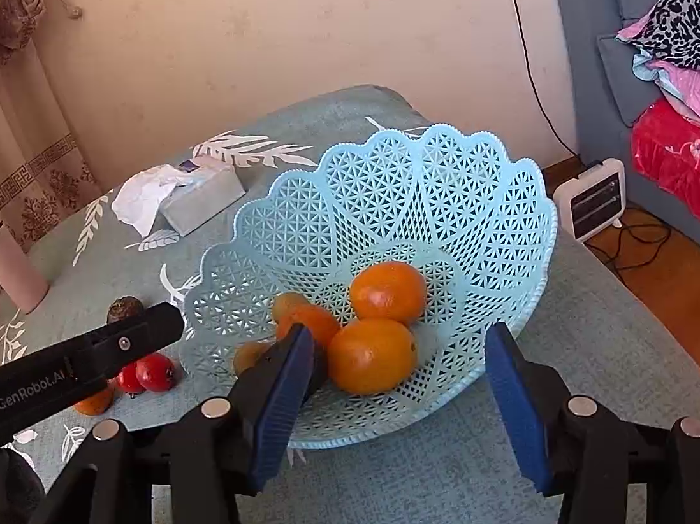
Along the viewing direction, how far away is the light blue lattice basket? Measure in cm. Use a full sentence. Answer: Measured from the camera, the light blue lattice basket is 25.9 centimetres away.
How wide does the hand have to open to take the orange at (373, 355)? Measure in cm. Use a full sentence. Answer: The breadth of the orange at (373, 355) is about 4.2 centimetres.
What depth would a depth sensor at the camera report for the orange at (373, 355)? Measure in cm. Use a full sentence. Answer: From where the picture was taken, the orange at (373, 355) is about 17.2 centimetres away.
